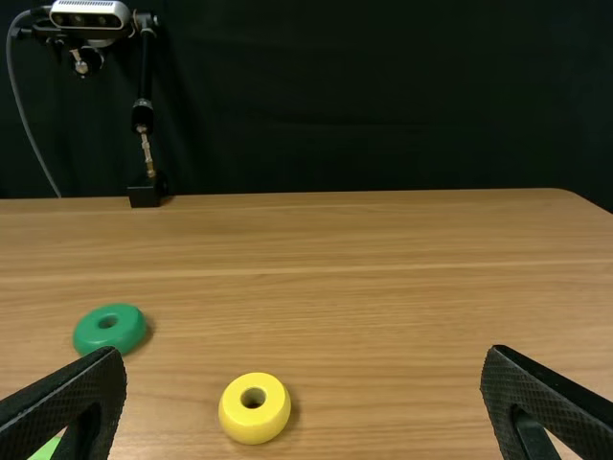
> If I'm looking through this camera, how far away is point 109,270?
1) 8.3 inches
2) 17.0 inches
2
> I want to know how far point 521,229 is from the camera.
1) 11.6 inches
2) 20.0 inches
2
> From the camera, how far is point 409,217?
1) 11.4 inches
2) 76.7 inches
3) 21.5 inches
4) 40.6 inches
3
